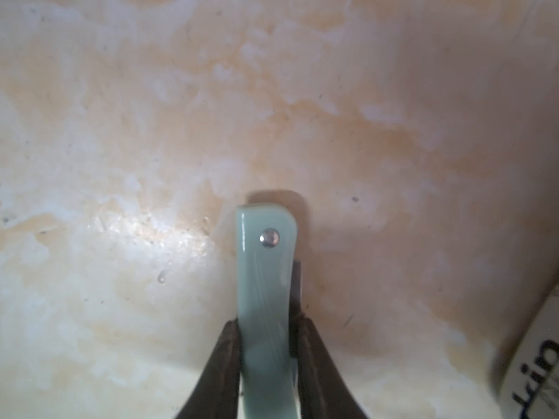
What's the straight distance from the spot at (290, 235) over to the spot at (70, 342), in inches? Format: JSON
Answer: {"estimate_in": 4.2}
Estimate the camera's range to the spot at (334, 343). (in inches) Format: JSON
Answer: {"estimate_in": 4.2}
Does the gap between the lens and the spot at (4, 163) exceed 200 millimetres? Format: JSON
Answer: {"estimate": false}
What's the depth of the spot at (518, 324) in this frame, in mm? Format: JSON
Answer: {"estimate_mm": 112}
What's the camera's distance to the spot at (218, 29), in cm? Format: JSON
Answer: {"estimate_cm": 8.0}
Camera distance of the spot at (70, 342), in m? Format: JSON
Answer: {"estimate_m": 0.097}
